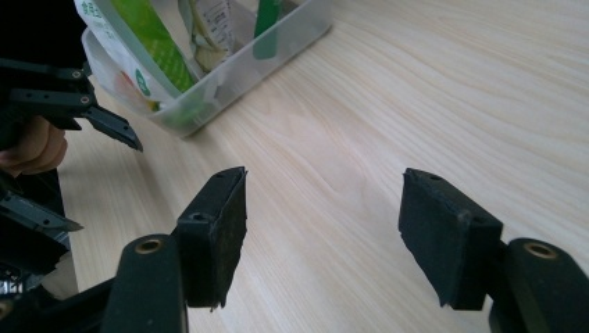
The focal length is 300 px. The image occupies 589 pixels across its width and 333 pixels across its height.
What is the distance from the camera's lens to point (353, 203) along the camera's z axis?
22.5 cm

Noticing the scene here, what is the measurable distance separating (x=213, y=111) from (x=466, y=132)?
0.756 feet

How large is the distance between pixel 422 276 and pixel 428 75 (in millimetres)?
168

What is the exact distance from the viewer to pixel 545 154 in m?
0.197

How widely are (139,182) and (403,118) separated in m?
0.265

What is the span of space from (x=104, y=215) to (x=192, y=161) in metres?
0.107

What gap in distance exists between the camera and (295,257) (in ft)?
0.720

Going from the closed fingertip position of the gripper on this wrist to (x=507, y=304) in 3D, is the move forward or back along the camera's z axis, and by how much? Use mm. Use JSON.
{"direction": "back", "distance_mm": 50}

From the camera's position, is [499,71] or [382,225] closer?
[382,225]

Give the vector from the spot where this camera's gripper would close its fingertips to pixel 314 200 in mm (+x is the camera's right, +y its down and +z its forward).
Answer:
(7, 20, 125)

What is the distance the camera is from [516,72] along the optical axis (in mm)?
233

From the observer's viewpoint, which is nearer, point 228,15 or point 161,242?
point 161,242

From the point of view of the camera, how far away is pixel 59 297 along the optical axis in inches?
14.84

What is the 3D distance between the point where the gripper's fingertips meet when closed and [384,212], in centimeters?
11.8

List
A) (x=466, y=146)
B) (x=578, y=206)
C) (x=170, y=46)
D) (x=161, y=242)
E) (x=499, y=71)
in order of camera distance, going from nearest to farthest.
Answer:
(x=161, y=242) < (x=578, y=206) < (x=466, y=146) < (x=499, y=71) < (x=170, y=46)

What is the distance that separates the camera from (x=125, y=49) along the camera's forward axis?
0.247m

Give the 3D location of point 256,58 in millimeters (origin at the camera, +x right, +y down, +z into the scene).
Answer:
(-37, -105, 295)

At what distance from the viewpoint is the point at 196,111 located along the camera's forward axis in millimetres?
296

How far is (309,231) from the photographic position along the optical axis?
226 mm

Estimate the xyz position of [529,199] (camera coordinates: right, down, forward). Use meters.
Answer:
(0.148, 0.020, 0.187)

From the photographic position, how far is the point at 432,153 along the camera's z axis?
22.4 cm

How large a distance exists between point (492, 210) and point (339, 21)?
0.817 feet

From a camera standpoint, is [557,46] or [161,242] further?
[557,46]

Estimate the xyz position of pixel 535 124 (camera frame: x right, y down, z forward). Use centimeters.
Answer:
(16.8, -3.0, 20.9)

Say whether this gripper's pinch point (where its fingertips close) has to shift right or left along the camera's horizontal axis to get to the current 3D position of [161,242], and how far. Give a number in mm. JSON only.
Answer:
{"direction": "left", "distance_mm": 38}

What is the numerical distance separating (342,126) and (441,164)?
0.280 ft

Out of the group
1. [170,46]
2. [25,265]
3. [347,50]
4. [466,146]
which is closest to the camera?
[466,146]
